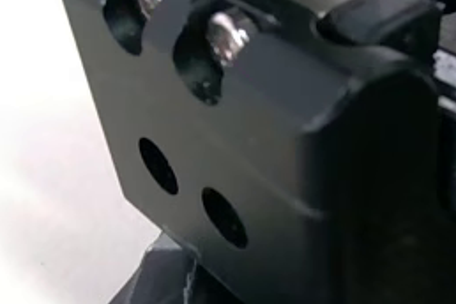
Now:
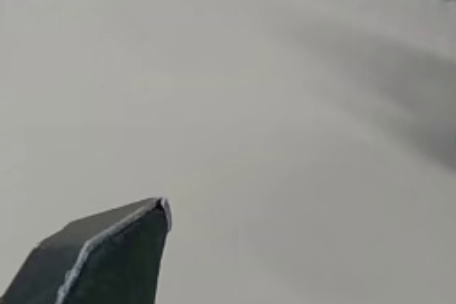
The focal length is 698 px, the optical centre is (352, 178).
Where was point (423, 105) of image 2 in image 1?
hidden
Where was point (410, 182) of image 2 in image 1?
out of view
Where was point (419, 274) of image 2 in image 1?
out of view
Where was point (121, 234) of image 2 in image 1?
on the gripper
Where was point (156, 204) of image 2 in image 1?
on the gripper
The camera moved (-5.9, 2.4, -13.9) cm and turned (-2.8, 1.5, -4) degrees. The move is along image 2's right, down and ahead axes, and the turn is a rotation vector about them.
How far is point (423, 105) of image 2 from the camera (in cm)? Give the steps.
In image 1: hidden, so can't triangulate
Depth by eye ≈ 26.4 cm
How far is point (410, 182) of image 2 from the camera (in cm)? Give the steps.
In image 1: out of view, so can't triangulate
Depth by eye ≈ 23.6 cm
